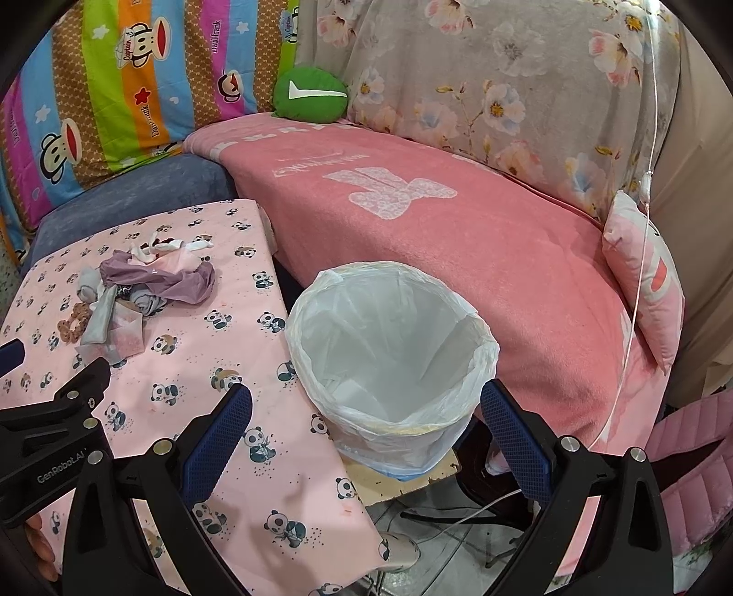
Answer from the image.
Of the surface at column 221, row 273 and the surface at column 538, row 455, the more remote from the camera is the surface at column 221, row 273.
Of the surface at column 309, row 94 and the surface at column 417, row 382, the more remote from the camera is the surface at column 309, row 94.
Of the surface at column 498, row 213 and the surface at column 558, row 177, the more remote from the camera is the surface at column 558, row 177.
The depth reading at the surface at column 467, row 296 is 37.0 centimeters.
